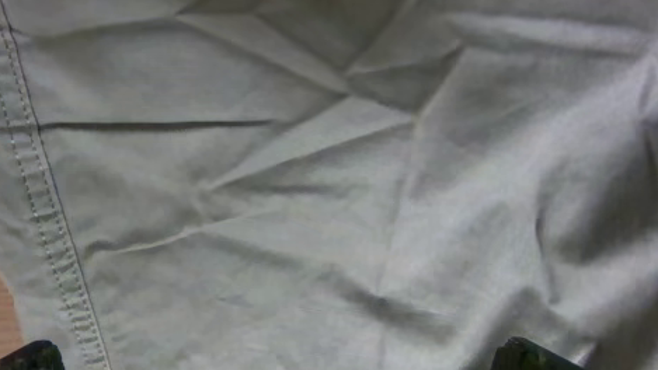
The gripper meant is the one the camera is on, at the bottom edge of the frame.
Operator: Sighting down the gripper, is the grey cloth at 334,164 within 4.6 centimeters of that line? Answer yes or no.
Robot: Yes
